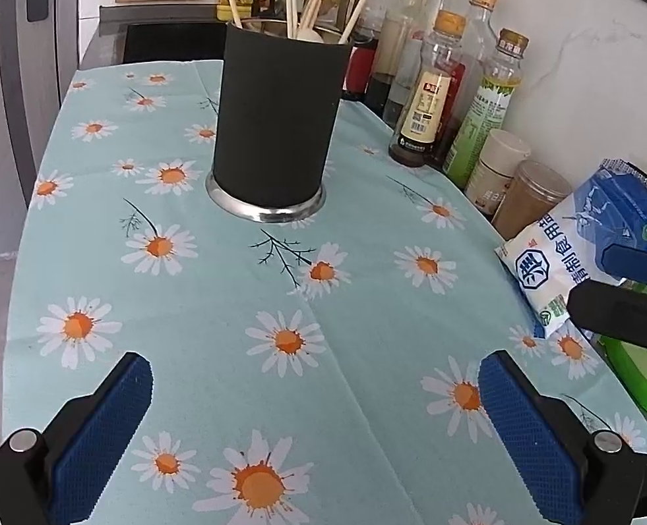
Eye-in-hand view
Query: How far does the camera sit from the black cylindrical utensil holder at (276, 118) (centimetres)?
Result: 30.5 centimetres, roughly.
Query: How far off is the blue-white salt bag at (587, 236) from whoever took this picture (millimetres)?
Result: The depth is 322 millimetres.
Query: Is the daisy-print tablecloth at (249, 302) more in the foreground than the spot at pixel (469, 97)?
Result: Yes
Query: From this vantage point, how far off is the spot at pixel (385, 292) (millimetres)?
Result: Roughly 327 millimetres.
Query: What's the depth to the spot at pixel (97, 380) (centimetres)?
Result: Close to 21.9 centimetres.
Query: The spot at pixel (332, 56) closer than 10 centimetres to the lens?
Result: No
